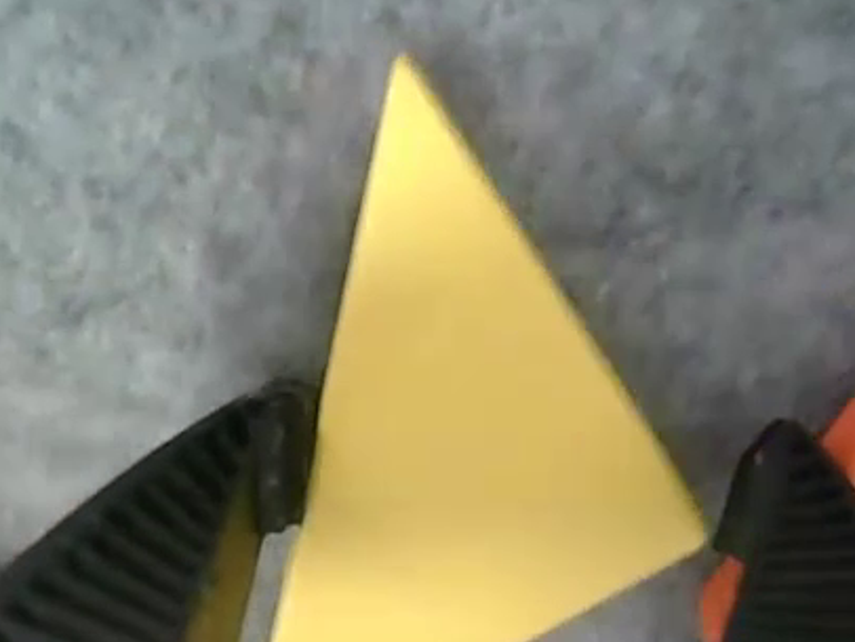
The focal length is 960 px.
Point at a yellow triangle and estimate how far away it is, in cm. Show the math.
Location: (498, 489)
Endpoints: (320, 412), (685, 488)
Span in the image = sqrt((685 - 320)^2 + (488 - 412)^2) = 373 px
Actual span: about 4.4 cm
Depth = focal length * actual span / span in the image = 960 * 4.4 / 373 = 11.3 cm
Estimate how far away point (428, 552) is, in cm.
11.6
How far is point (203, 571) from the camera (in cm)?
9.2
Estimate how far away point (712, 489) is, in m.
0.123
